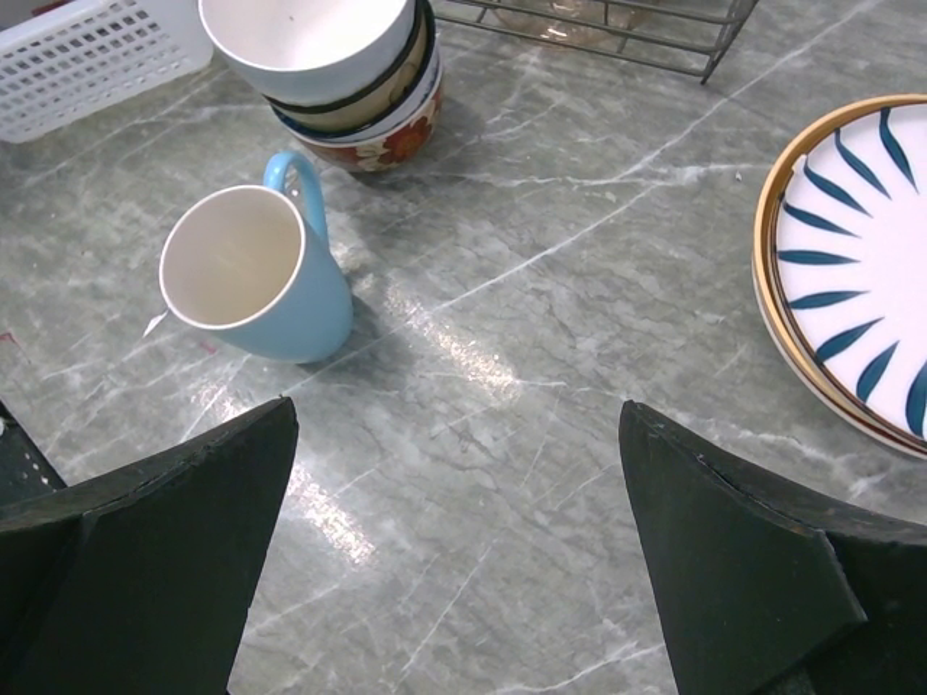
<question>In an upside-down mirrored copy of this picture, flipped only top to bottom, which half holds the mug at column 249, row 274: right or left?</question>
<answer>left</answer>
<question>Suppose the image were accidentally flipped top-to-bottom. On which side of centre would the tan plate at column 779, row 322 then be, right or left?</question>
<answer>right</answer>
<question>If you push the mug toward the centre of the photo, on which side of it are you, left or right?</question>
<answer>left</answer>
